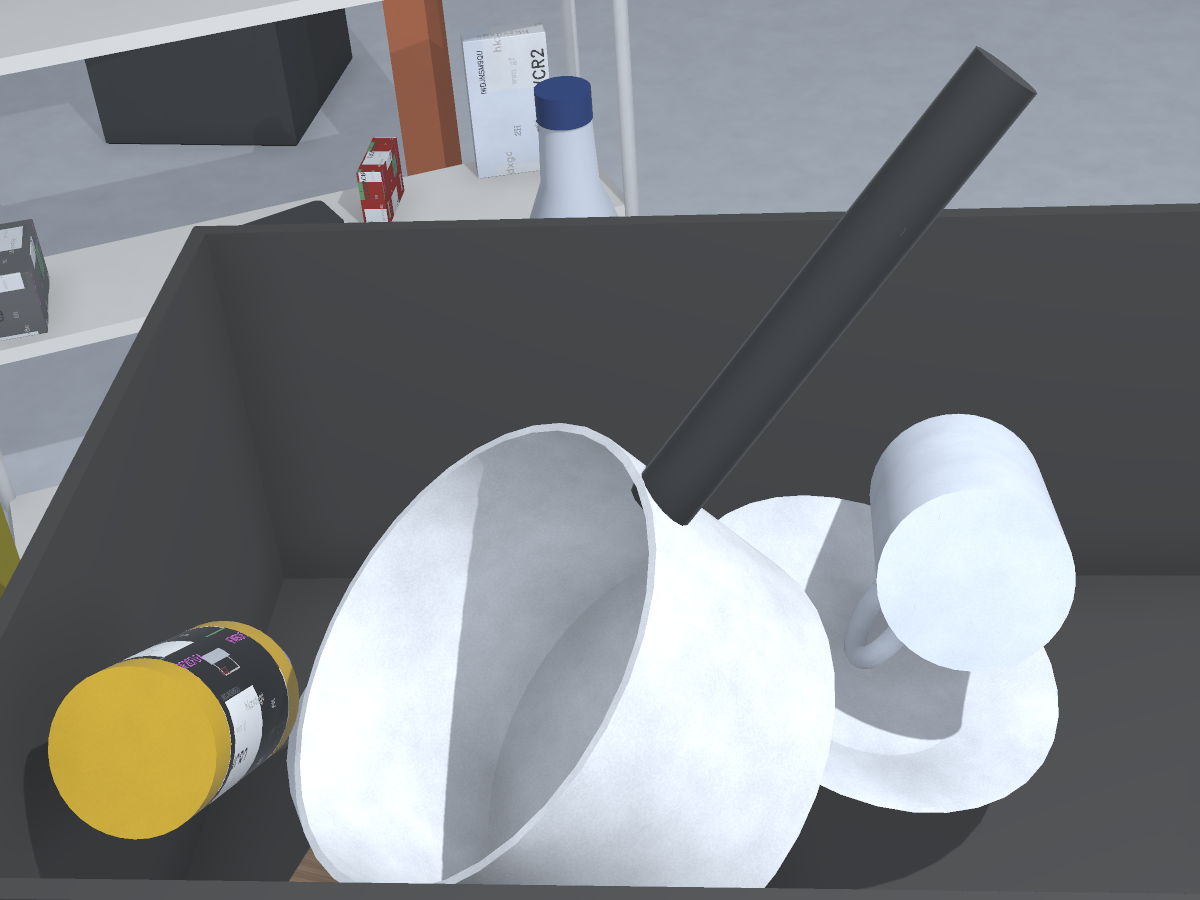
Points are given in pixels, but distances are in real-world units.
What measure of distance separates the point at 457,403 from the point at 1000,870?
0.343 metres

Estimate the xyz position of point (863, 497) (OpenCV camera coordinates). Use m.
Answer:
(0.136, 0.025, 0.889)

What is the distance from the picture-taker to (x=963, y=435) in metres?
0.743

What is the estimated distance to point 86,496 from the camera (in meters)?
0.673

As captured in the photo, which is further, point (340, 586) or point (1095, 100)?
point (1095, 100)

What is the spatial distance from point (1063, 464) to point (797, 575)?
16.7 centimetres

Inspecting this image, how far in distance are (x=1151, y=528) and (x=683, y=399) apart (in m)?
0.253

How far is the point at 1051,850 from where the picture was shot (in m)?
0.766

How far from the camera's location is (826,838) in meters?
0.779

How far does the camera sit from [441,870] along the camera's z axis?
2.043ft

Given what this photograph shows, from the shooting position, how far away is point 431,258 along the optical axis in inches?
32.31

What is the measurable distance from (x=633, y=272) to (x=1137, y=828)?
0.342 metres

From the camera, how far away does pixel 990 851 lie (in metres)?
0.767

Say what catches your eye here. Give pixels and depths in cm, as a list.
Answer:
- bottle (171, 728): 58.8 cm

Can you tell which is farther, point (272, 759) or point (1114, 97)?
point (1114, 97)

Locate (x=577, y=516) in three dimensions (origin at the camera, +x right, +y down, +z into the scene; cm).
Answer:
(-0.8, 2.5, 64.8)

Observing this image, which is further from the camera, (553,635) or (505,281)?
(505,281)

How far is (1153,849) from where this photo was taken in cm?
76.2
